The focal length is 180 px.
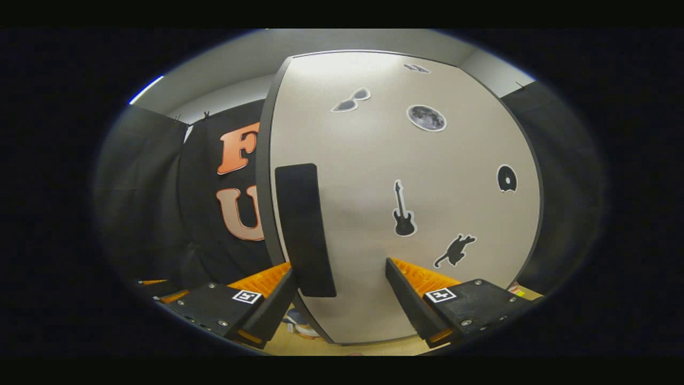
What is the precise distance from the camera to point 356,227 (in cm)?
15.2

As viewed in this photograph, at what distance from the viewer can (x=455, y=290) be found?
6.6cm

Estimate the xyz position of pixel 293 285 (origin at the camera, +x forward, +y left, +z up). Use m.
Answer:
(0.110, 0.038, -0.076)

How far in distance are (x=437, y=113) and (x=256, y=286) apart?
0.843 ft

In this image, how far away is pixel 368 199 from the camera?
0.152 meters

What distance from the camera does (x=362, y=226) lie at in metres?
0.152

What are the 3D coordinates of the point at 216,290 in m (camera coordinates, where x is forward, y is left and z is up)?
(0.063, 0.074, -0.062)

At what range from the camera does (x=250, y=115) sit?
2.221ft

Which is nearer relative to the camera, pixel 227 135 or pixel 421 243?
pixel 421 243

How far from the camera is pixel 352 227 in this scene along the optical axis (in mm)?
152

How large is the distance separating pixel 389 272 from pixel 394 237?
0.038 metres

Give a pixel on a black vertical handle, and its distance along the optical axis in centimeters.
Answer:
(304, 230), 11.4 centimeters

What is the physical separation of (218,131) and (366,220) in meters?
0.974

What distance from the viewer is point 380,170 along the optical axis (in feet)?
0.504

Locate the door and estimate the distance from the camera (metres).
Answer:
(417, 160), 0.154 metres

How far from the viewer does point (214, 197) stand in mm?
668

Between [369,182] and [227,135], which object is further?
[227,135]

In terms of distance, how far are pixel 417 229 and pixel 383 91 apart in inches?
7.03
